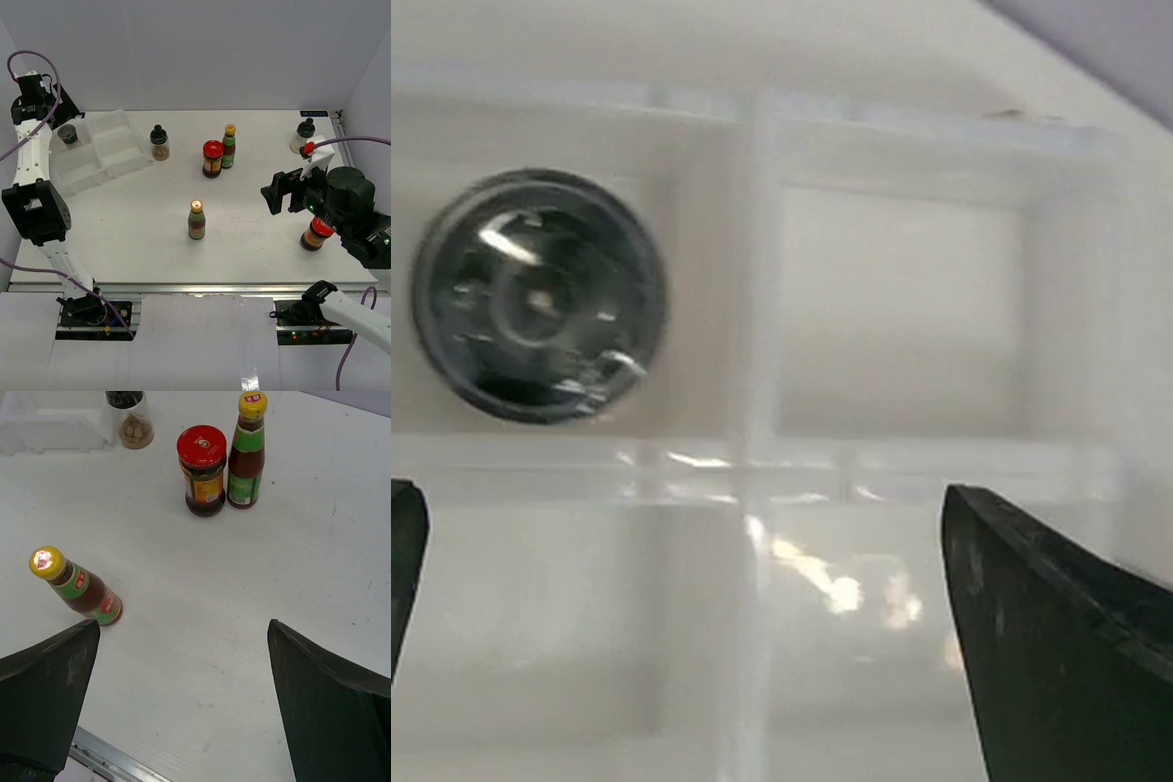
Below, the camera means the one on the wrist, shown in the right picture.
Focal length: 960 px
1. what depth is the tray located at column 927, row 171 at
That's 0.345 m.
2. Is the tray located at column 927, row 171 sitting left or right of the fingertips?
Right, no doubt.
